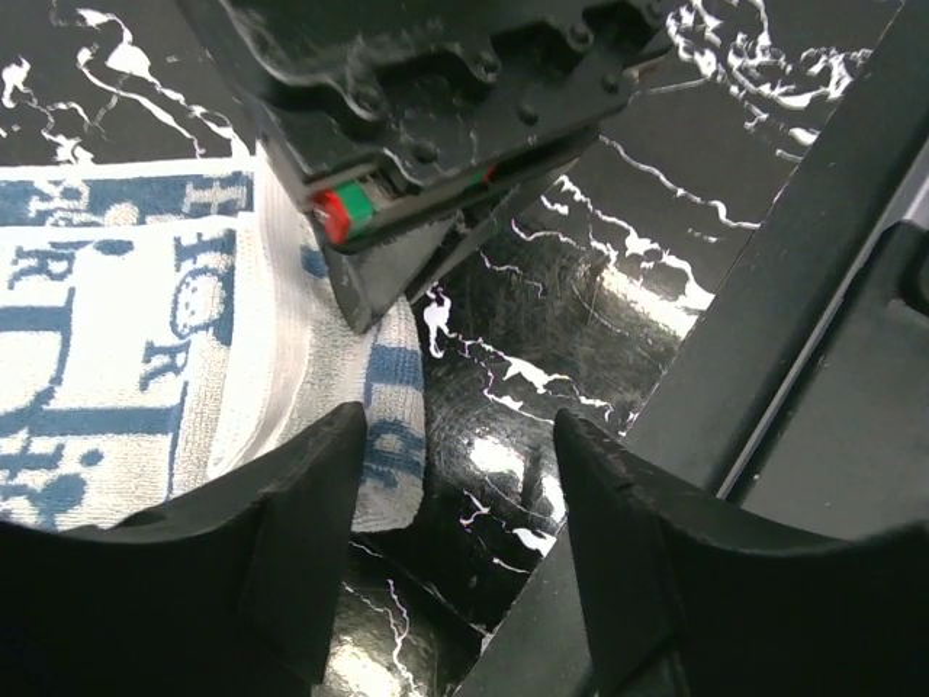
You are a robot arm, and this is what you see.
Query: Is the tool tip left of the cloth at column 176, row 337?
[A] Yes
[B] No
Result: [B]
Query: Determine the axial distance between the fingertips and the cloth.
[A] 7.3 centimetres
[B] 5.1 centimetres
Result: [B]
